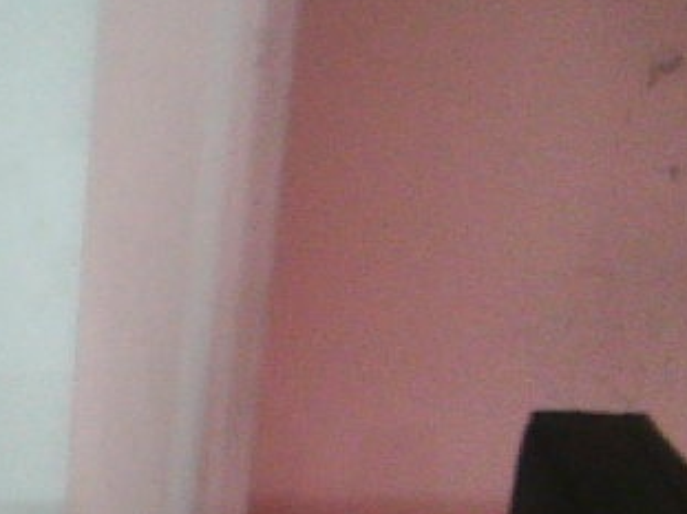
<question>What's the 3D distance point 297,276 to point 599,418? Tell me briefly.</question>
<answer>It comes to 7.7 cm.</answer>
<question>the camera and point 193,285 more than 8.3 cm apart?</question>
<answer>yes</answer>
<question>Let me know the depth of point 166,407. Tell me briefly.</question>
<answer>Estimated at 18.0 cm.</answer>
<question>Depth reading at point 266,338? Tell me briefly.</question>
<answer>The depth is 18.5 cm.</answer>
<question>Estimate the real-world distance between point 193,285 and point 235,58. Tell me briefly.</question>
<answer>I get 3.8 cm.</answer>
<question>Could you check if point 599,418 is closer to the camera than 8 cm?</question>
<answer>no</answer>
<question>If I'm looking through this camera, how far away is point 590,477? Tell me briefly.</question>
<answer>10.8 cm, roughly.</answer>
